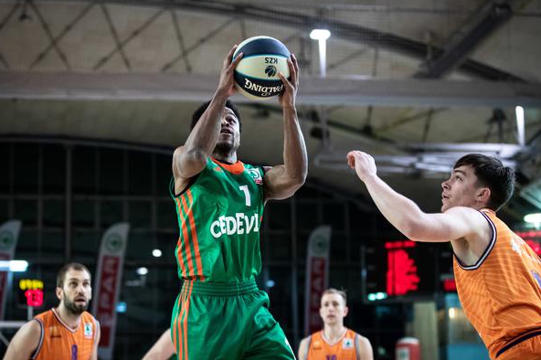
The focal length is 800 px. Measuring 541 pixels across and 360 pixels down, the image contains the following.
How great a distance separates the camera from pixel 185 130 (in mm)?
23799

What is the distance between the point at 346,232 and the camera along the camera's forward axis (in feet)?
88.7

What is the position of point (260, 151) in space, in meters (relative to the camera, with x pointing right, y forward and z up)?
(-0.29, 23.98, 0.86)

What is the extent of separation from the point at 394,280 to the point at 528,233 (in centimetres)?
296

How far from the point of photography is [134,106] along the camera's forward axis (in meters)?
22.0

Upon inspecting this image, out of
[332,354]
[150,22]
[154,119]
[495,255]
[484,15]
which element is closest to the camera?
[495,255]

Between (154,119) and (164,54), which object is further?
(154,119)

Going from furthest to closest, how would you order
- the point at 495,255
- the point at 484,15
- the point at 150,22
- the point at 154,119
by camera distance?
the point at 154,119, the point at 150,22, the point at 484,15, the point at 495,255

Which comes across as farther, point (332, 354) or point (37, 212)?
point (37, 212)

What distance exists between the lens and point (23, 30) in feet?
56.0

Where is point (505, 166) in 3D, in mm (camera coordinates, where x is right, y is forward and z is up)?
(1255, 4286, 71)

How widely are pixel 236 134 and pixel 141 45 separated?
44.9 feet

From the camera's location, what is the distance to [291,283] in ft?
85.5

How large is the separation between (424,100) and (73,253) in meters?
14.3

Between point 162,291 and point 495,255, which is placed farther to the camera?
point 162,291

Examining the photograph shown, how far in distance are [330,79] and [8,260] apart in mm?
12742

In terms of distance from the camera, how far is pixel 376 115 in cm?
2002

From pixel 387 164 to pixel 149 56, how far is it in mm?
6376

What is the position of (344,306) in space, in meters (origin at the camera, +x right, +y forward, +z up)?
(0.81, 8.86, -1.40)

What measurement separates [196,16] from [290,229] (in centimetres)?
1150

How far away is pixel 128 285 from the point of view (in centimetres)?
2488

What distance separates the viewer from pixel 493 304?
3785mm

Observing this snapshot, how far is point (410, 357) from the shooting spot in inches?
751
